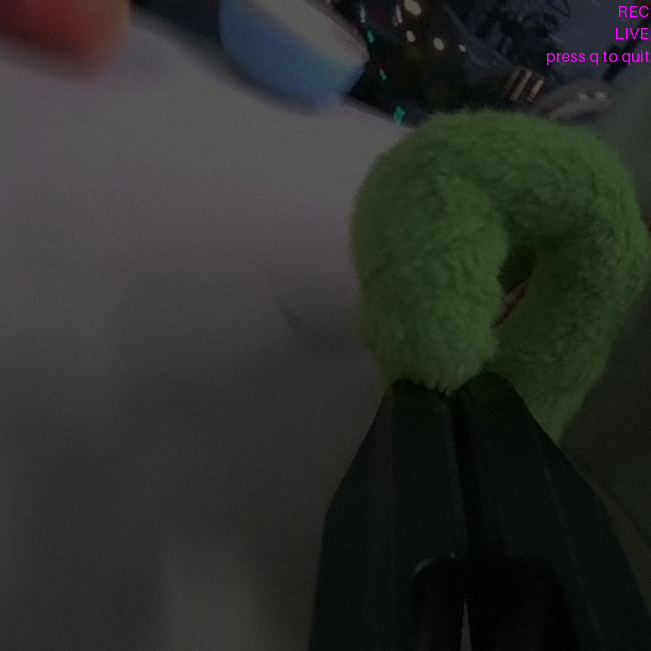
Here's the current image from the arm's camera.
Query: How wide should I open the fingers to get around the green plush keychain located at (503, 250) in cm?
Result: 4.8 cm.
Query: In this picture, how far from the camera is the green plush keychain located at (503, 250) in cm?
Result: 8.4 cm.
